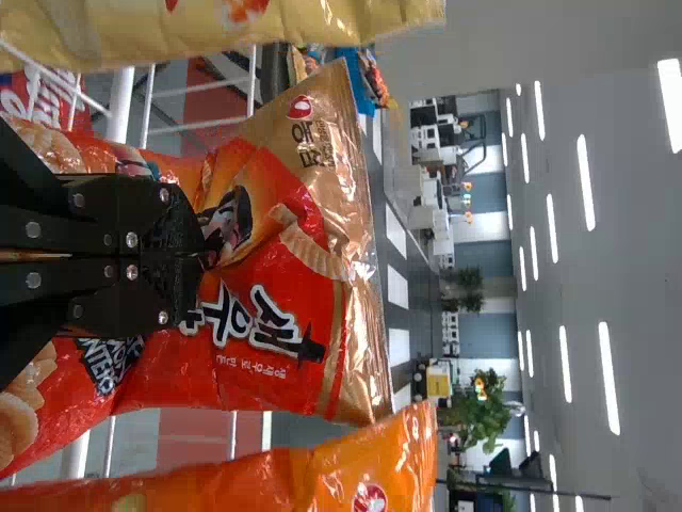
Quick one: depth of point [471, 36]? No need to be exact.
6 ft, roughly.
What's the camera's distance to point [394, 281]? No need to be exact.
Estimated at 19 ft.
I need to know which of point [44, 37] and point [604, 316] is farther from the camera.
Point [604, 316], I'd say.
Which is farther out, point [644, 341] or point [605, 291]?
I'd go with point [605, 291].
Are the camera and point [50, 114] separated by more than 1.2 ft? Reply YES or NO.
NO.
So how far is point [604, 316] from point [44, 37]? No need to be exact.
Roughly 16 ft in a straight line.
